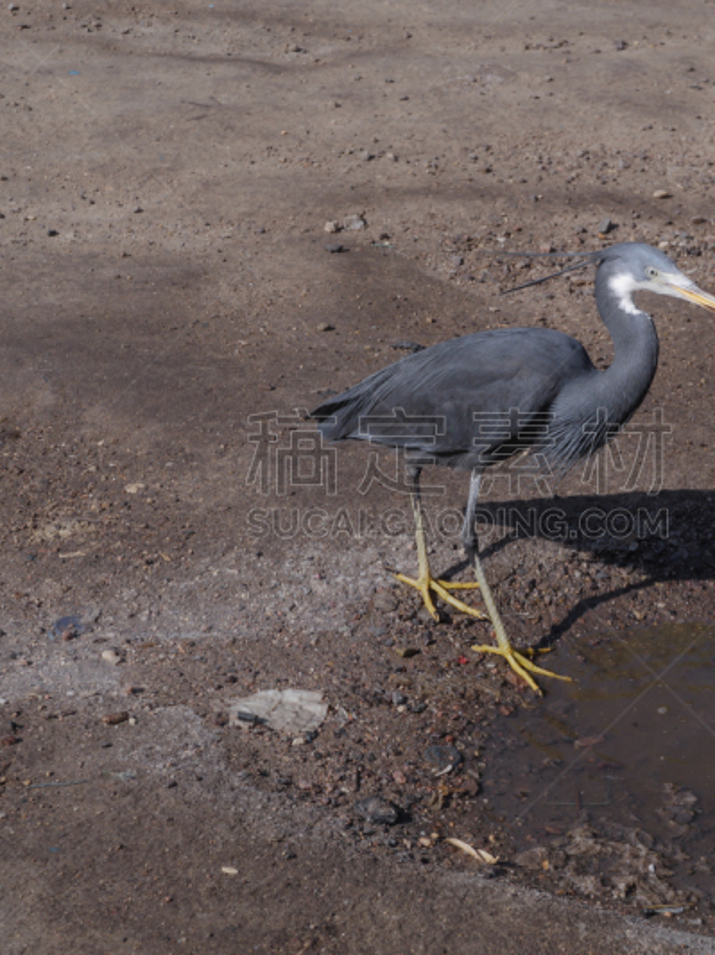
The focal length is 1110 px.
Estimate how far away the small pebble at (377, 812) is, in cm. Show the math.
Edges: (357, 801), (396, 822)
Physical span ≈ 16.9 cm
Span in pixels = √((396 - 357)² + (822 - 801)²) = 44 px
Depth = focal length · physical span / span in pixels = 1110 · 16.9 / 44 = 426.3 cm
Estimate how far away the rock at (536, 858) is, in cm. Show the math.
Edges: (514, 856), (565, 861)
Physical span ≈ 19.1 cm
Span in pixels = √((565 - 514)² + (861 - 856)²) = 51 px
Depth = focal length · physical span / span in pixels = 1110 · 19.1 / 51 = 415.7 cm
